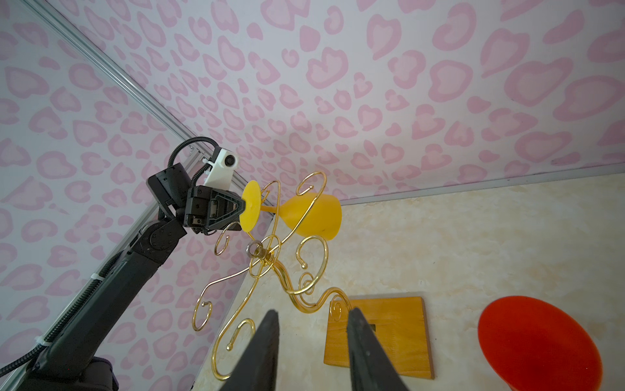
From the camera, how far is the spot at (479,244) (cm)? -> 42.9 cm
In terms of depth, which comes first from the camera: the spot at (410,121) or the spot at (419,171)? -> the spot at (410,121)
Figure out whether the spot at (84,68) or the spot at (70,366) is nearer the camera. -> the spot at (70,366)
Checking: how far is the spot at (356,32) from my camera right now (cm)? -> 38.9 cm
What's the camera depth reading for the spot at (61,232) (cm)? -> 58.5 cm
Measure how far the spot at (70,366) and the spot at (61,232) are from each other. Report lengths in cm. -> 43.0 cm
